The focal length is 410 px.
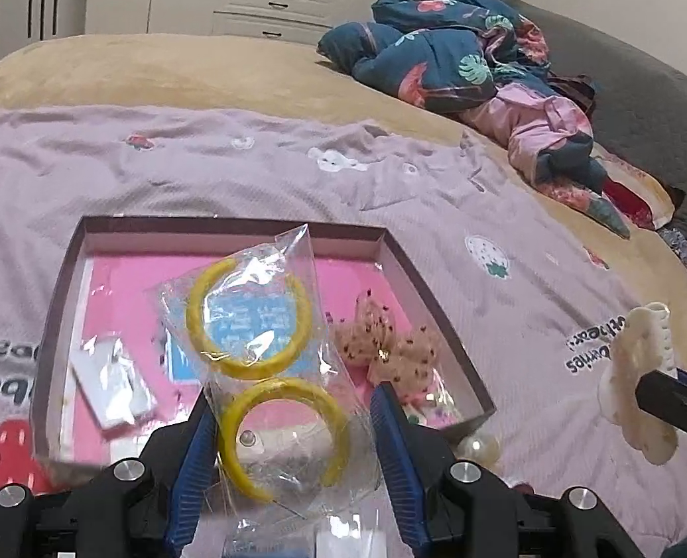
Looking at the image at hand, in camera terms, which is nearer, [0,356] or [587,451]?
[0,356]

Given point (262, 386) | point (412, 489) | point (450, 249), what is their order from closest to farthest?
point (412, 489)
point (262, 386)
point (450, 249)

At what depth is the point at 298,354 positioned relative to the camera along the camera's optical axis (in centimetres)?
11.3

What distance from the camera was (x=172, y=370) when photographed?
0.26 meters

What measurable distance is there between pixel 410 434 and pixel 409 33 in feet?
4.44

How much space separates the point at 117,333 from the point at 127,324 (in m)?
0.01

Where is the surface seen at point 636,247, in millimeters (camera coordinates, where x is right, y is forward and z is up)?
(753, 846, 88)

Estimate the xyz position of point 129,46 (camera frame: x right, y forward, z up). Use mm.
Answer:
(-657, 1023, 761)

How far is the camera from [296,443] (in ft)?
0.35

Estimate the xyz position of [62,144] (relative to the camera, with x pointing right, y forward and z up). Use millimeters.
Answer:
(-361, 421, 183)

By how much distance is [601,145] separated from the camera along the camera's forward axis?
55.61 inches

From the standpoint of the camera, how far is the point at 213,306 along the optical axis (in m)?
0.11

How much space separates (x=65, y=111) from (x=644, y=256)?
1246 millimetres

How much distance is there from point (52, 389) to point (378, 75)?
1.23 meters

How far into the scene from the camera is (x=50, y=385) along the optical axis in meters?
0.20

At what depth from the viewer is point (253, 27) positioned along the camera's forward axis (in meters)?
2.19

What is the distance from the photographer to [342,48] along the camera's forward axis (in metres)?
1.25

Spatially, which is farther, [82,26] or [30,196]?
[82,26]

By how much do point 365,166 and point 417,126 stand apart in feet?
1.45

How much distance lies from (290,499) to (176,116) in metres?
0.60

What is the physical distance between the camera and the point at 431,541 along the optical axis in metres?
0.06

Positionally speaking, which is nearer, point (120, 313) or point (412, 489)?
point (412, 489)

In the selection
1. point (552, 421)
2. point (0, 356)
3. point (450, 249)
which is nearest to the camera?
point (0, 356)
